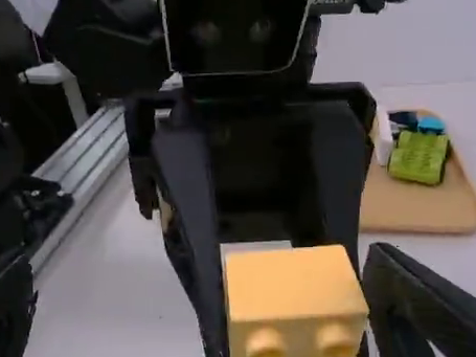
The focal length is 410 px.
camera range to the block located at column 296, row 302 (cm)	9.2
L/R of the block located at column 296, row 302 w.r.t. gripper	right
